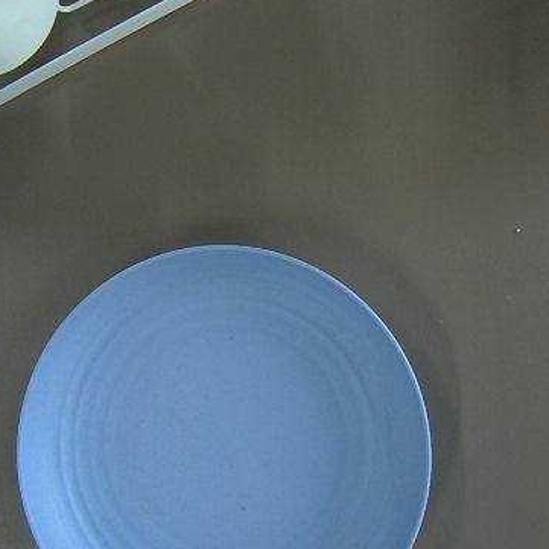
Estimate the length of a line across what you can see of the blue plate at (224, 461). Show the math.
Real size ≈ 22.3 cm
Edge pixels: (19, 434), (428, 434)
Size in the image = 428 − 19 = 409 px
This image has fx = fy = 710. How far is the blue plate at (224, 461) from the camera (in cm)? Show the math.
Depth = focal length × real size ÷ size in the image = 710 × 22.3 ÷ 409 = 38.7 cm
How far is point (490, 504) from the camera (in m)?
0.397
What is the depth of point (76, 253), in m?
0.418
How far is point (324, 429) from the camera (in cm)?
40.1
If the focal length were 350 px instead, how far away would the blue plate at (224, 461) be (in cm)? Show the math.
Depth = focal length × real size ÷ size in the image = 350 × 22.3 ÷ 409 = 19.1 cm
